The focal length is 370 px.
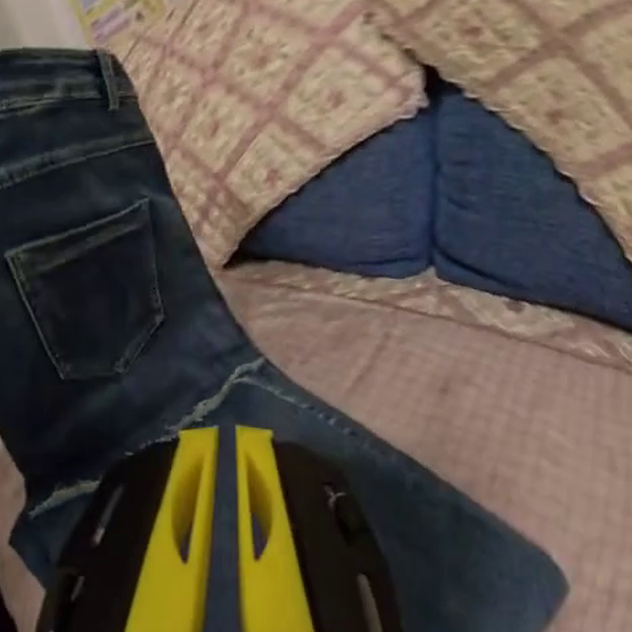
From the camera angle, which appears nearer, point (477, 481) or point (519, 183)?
point (477, 481)

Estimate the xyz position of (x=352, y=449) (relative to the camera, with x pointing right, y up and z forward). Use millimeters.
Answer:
(33, -108, 300)

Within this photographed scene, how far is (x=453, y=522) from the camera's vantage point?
22.9cm

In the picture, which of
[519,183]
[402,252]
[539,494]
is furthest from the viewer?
[402,252]

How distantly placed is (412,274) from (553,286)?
0.692 ft

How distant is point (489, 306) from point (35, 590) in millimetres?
617

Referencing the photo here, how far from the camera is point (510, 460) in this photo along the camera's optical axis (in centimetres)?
28.1

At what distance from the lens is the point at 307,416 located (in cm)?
33.7

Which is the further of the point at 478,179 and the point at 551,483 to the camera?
the point at 478,179

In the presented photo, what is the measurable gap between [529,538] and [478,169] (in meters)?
0.425

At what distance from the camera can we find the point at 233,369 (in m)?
0.389

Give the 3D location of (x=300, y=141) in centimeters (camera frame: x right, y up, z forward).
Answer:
(-1.3, 26.3, 55.2)

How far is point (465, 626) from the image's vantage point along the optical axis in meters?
0.169

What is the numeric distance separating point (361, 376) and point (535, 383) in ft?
0.603

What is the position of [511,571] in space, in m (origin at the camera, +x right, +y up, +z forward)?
(0.143, -0.155, 0.197)

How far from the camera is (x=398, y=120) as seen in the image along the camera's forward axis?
52.2 centimetres

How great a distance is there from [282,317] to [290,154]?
0.254 m

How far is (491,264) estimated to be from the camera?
49.3 centimetres

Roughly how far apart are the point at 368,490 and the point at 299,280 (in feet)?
1.310

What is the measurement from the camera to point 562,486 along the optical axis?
254mm

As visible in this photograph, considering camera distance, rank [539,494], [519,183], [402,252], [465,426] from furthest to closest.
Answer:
[402,252] > [519,183] > [465,426] > [539,494]

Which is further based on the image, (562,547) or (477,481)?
(477,481)

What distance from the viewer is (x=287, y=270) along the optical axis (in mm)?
649
